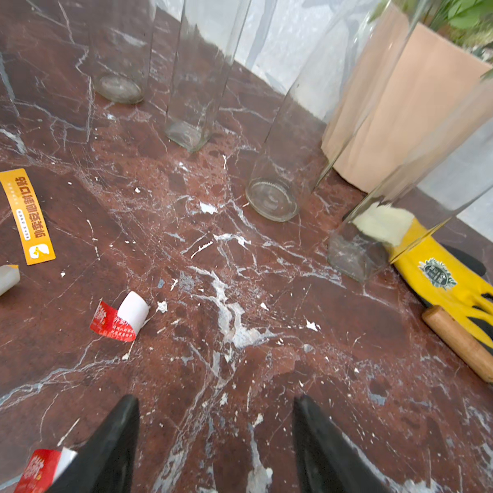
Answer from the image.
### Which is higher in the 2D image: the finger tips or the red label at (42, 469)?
the finger tips

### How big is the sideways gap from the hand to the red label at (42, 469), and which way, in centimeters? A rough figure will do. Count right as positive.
-10

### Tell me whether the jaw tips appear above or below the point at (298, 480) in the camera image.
above

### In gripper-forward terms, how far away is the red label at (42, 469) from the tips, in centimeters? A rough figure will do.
2

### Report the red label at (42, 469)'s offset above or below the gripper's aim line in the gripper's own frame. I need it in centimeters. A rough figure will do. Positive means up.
-8

